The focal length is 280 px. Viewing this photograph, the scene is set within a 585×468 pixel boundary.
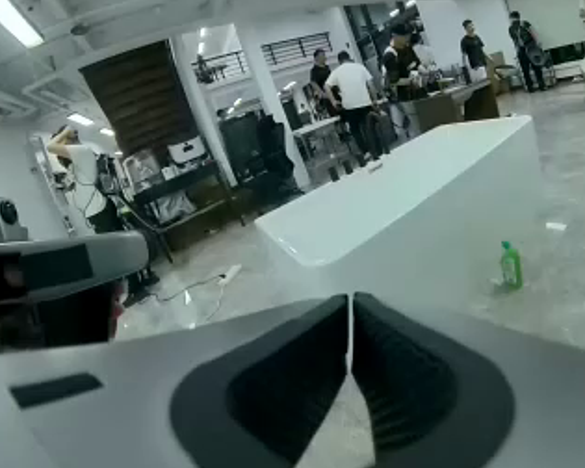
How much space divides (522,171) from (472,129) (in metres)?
0.434

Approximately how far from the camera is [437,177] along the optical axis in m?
1.002

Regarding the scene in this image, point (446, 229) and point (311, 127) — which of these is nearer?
point (446, 229)

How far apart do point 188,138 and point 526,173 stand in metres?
4.855

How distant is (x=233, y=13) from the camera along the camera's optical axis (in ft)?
10.645

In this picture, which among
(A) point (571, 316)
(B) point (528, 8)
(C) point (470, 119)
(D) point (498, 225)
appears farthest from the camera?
(B) point (528, 8)

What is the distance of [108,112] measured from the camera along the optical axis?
4.090m

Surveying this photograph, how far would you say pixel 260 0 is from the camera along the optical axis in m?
3.290

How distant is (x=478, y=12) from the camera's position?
3.585 m

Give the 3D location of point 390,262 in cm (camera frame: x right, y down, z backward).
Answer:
(31.2, 10.2, -88.5)

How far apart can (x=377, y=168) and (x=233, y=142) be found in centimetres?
307.6

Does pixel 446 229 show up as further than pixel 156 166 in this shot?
No

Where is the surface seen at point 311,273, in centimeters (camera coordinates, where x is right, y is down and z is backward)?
(5.3, 11.9, -85.5)

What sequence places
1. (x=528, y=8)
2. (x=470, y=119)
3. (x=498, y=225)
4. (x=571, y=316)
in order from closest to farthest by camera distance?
(x=571, y=316) < (x=498, y=225) < (x=470, y=119) < (x=528, y=8)

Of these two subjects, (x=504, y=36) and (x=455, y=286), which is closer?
(x=455, y=286)

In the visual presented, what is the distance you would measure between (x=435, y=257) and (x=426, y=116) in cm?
192.7

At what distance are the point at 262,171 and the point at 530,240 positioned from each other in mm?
3372

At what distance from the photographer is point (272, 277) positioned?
209.9 cm

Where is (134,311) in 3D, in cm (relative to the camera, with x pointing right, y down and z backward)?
(-139.8, 72.2, -249.0)

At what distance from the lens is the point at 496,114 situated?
221.1 centimetres

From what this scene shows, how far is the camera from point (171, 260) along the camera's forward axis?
330.8cm

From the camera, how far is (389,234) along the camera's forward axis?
0.858 meters

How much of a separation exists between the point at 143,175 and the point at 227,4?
2958mm
